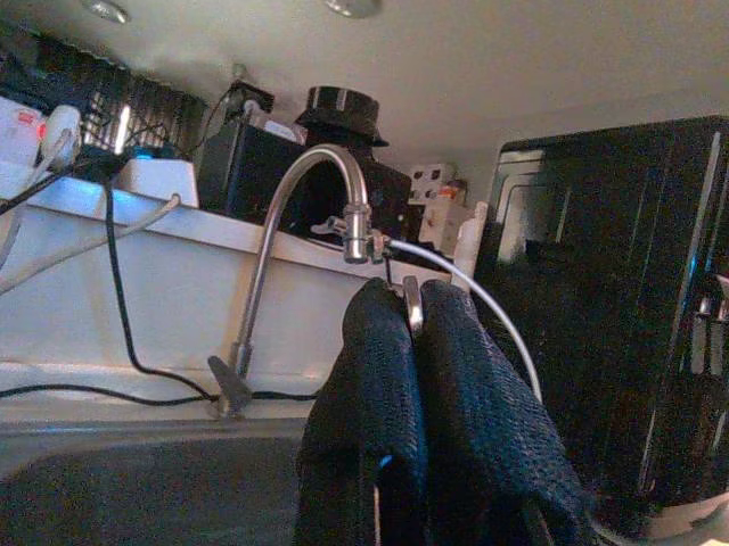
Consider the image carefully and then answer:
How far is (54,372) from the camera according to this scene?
1.545 ft

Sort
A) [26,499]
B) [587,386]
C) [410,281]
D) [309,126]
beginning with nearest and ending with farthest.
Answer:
[410,281] < [26,499] < [587,386] < [309,126]

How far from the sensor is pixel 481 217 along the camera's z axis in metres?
0.62

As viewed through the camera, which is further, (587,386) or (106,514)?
(587,386)

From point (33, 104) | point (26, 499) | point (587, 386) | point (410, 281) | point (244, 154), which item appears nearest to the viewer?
point (410, 281)

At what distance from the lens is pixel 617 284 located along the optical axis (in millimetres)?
502

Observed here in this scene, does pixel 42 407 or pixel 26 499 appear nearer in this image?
pixel 26 499

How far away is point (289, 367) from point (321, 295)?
0.11 meters

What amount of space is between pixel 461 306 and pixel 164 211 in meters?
0.44

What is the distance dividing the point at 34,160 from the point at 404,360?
513 millimetres

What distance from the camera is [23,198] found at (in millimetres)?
387

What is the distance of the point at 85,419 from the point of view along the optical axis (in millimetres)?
454

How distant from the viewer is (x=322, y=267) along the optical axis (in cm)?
62.3

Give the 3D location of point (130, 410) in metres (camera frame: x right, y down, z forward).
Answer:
(-0.254, 0.146, 0.492)

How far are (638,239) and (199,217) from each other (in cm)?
47.4

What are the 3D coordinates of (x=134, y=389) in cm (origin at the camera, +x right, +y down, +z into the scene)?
(-25.8, 12.8, 51.0)

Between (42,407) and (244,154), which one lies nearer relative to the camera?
(42,407)

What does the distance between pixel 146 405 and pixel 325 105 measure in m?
0.52

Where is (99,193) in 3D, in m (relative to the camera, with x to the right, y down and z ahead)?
(-0.261, -0.079, 0.447)

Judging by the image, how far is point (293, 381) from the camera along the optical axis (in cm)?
64.6

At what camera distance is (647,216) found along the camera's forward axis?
47.6 cm

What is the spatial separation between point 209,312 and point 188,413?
0.12m

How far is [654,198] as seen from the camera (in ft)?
1.55
